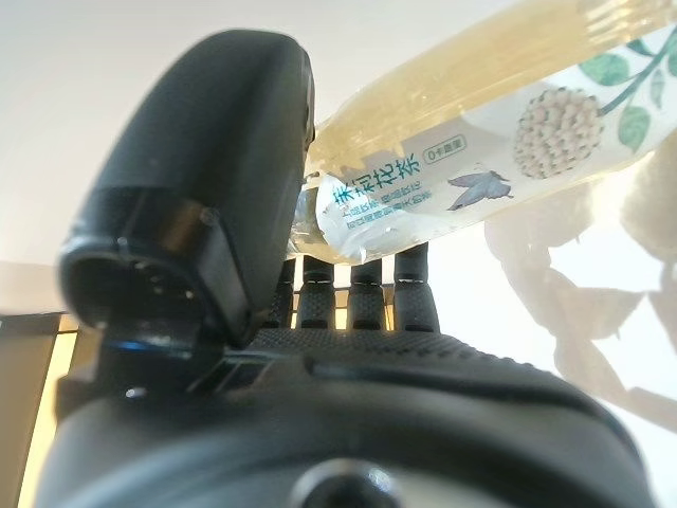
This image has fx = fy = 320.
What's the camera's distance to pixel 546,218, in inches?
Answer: Around 7.3 in.
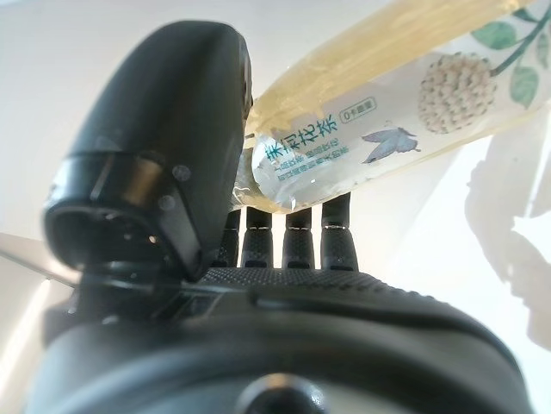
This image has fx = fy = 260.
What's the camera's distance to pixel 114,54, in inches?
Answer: Around 7.5 in.
